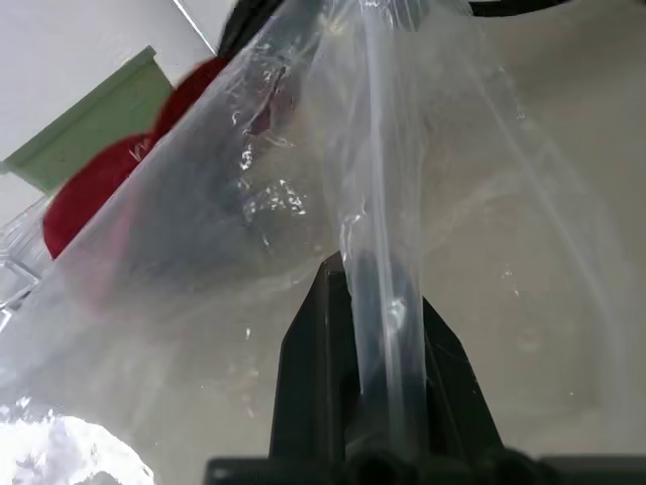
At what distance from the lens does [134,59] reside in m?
0.509

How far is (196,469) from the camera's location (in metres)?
0.159

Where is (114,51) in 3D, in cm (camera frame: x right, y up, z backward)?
(-43.0, 39.9, -81.7)

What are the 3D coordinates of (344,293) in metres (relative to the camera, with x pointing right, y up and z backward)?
(0.004, -0.009, -0.076)

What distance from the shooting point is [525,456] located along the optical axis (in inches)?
2.37

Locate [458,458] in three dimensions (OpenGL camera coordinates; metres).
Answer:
(0.020, -0.032, -0.059)

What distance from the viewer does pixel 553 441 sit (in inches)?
5.26

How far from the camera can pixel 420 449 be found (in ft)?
0.211

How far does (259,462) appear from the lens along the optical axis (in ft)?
0.177

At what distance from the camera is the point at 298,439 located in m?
0.057

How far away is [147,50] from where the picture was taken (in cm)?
51.6

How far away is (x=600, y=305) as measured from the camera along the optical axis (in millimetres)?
153

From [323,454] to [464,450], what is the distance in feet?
0.069
